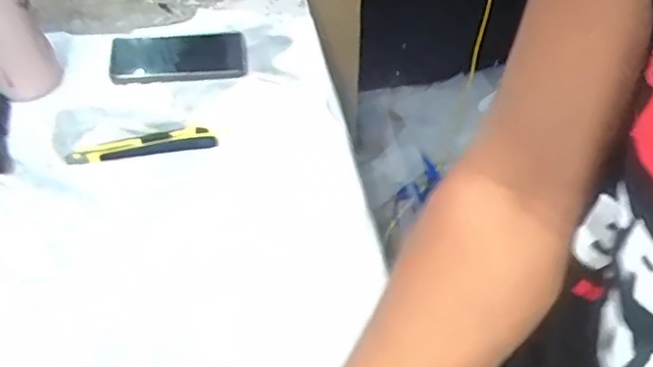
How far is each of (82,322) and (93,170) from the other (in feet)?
0.633

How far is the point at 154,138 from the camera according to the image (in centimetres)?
67.8

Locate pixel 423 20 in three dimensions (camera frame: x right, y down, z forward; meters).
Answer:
(0.274, -0.460, 1.678)

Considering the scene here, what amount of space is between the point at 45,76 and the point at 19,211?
15.7 cm

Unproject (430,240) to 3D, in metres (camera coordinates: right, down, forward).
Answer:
(0.055, 0.031, 0.316)

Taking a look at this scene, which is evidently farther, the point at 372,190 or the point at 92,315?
the point at 372,190

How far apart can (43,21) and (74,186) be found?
0.841ft

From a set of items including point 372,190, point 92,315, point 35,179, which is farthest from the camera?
point 372,190

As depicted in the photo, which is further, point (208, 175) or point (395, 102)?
point (395, 102)

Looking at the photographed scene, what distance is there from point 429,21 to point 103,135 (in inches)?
48.56

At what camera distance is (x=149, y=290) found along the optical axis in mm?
727

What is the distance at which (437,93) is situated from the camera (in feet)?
5.751

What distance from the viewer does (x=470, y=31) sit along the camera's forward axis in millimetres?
1819

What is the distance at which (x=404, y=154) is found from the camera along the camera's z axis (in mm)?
1650

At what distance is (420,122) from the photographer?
168.6 cm

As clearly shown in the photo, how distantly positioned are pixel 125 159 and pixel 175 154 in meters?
0.055

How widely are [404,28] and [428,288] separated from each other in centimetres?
142.9

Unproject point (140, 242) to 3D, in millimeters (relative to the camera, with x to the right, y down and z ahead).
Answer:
(-220, 70, 702)

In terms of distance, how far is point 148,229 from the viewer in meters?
0.696

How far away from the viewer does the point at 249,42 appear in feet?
2.529

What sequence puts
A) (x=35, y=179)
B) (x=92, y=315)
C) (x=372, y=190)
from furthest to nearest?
(x=372, y=190), (x=92, y=315), (x=35, y=179)

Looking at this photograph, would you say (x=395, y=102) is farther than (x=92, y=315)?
Yes

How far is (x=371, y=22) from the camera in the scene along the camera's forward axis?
1.544 m
